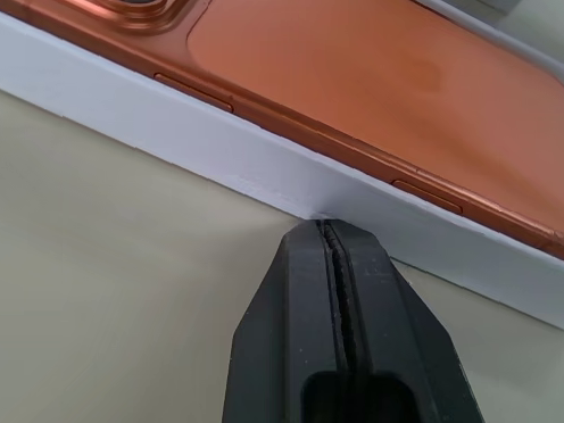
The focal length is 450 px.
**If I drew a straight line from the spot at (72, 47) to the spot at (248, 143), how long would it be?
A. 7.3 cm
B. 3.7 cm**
B

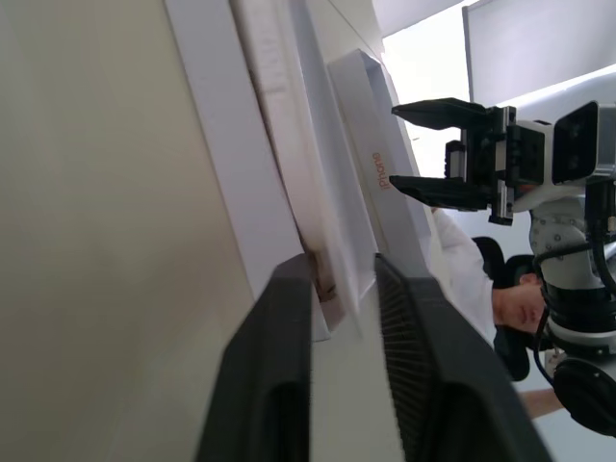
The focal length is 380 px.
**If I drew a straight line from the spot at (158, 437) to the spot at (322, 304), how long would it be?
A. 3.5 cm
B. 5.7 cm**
B

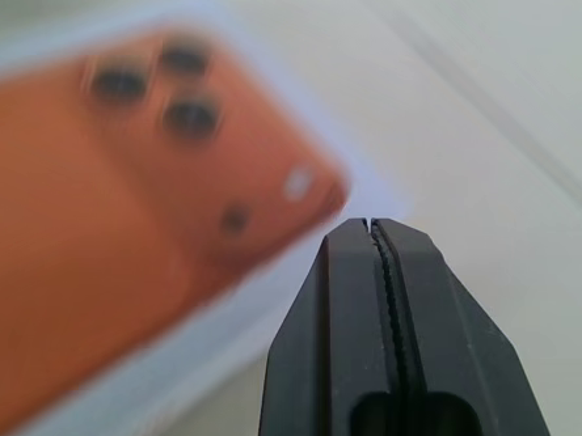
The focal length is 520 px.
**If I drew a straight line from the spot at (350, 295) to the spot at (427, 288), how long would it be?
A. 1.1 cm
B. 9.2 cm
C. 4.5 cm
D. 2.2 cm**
A

